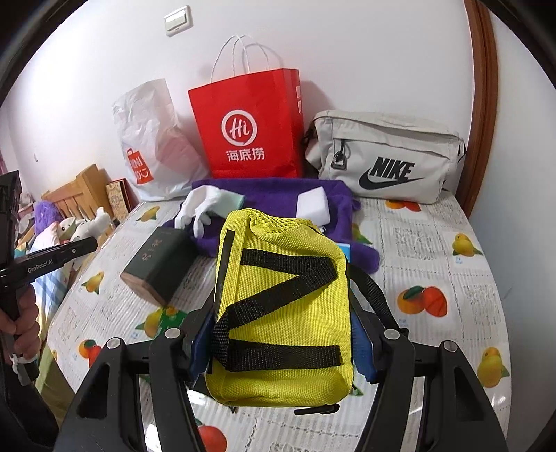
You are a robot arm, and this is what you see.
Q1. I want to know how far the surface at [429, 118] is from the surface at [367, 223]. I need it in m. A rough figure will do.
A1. 0.36 m

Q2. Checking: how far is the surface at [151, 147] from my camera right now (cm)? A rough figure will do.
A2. 40 cm

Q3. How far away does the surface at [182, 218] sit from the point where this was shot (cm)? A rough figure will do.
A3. 37 cm

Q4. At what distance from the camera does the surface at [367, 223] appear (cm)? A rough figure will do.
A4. 38 cm

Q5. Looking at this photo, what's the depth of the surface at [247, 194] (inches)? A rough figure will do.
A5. 19 in

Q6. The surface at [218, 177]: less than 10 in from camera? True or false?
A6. false

